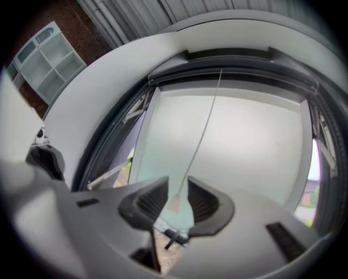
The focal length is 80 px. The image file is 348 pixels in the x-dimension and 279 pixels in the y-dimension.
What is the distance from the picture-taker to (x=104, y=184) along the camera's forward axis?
35.9 centimetres

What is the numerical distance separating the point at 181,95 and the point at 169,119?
0.496ft

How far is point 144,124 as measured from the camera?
0.470 meters

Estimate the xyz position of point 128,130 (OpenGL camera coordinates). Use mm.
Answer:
(-270, 41, -428)

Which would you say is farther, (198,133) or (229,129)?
(198,133)

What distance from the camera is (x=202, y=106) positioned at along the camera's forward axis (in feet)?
1.137

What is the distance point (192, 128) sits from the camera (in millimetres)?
354

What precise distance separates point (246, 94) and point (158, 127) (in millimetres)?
459

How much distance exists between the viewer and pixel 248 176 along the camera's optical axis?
21.5 centimetres

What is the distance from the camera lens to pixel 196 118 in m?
0.350

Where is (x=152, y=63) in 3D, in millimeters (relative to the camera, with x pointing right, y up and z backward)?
(-168, 542, -465)

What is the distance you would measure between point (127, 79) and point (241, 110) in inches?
23.61

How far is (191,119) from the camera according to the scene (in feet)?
1.188

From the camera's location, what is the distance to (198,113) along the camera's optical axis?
1.147ft

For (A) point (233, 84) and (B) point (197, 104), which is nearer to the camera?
(A) point (233, 84)

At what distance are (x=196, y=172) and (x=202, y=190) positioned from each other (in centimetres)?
25.7

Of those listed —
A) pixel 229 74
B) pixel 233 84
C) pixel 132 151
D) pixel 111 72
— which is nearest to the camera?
pixel 229 74
